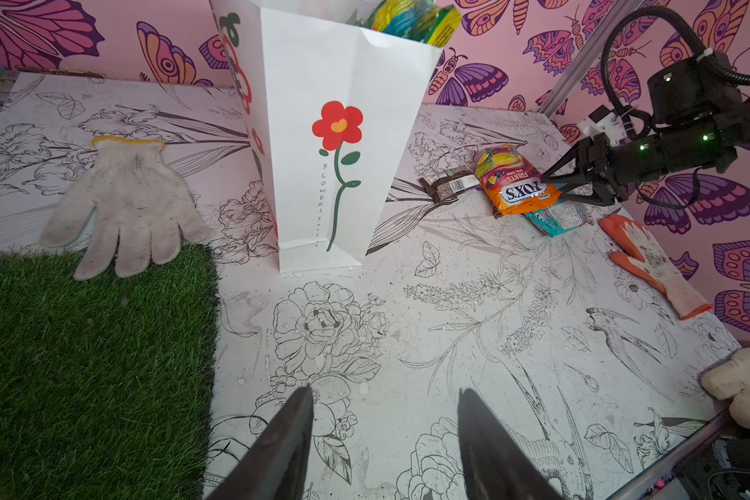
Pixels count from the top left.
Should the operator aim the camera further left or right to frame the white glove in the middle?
Left
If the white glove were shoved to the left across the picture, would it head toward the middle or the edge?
The edge
